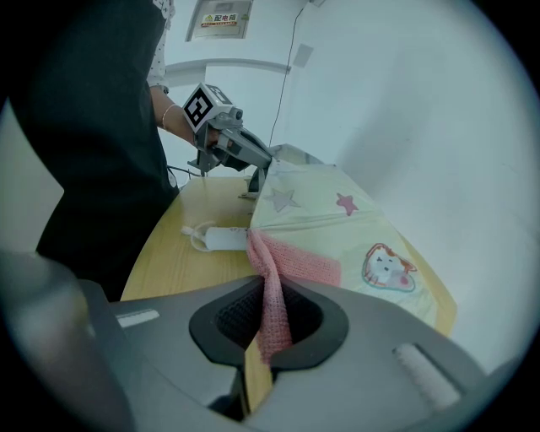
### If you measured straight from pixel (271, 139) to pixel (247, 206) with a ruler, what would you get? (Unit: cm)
98.1 centimeters.

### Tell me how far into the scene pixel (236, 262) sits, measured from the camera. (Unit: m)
0.176 meters.

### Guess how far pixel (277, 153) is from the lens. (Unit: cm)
23.7 centimeters.

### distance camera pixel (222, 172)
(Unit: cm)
116.2 centimeters.

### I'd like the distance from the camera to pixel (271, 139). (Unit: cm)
103.4 centimeters.

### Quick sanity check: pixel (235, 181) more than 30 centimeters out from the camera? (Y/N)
Y.

